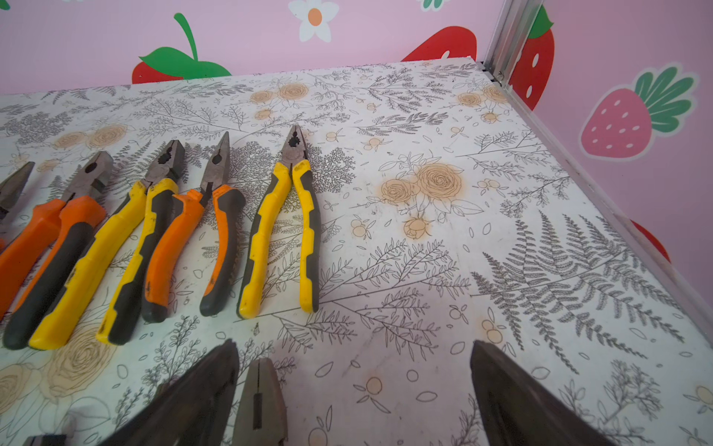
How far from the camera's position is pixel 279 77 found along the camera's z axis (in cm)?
36.2

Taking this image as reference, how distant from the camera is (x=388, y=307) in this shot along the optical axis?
0.534ft

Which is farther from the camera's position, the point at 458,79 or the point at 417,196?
the point at 458,79

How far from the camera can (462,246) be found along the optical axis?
188 millimetres

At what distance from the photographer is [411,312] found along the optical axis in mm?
161

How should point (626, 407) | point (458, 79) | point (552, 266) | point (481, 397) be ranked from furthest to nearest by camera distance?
point (458, 79) → point (552, 266) → point (626, 407) → point (481, 397)

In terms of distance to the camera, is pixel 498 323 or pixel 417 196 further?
pixel 417 196

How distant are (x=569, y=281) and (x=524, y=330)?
0.050 meters

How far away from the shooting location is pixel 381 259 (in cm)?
18.4

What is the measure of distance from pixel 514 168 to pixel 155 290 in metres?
0.302

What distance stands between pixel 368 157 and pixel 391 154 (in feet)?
0.078

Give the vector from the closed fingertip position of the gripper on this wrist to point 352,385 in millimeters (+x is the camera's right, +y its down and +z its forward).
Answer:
(0, 35, 43)

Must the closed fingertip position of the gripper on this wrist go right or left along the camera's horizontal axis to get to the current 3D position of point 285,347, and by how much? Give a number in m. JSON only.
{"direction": "left", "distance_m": 0.040}

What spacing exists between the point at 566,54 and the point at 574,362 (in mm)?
312

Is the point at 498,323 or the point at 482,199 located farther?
the point at 482,199

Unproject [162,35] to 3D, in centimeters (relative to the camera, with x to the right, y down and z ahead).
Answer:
(-25.9, -23.5, 34.4)

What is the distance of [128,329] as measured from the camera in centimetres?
15.5

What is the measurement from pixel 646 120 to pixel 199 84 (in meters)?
0.506

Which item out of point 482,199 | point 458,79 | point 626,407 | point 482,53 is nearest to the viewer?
point 626,407

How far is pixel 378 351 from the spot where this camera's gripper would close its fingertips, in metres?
0.059

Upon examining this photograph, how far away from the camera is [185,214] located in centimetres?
19.0

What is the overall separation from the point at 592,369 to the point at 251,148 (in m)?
0.306

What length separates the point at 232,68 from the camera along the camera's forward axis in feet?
1.233

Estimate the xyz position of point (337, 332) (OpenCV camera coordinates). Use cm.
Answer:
(-0.8, 6.6, 15.5)

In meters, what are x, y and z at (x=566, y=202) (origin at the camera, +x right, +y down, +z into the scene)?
(0.181, -0.012, 0.209)

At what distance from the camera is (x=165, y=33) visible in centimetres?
34.3

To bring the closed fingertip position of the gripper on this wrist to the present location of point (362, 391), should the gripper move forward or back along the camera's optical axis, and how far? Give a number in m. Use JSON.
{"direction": "forward", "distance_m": 0.042}
